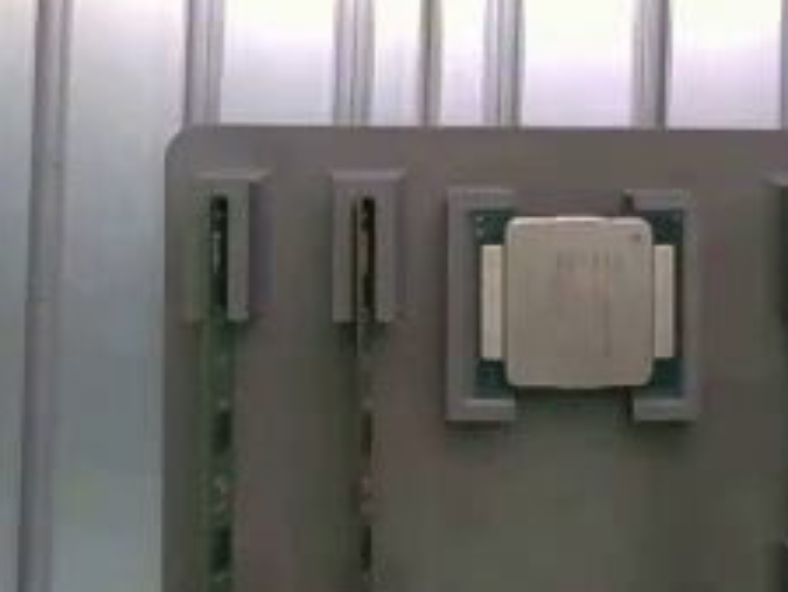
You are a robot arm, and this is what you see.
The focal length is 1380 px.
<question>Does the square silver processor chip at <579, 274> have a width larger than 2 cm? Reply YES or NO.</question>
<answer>YES</answer>
